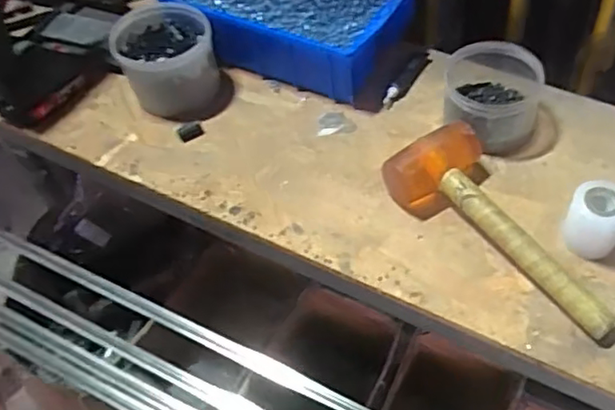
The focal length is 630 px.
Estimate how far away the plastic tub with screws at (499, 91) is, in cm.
75.7
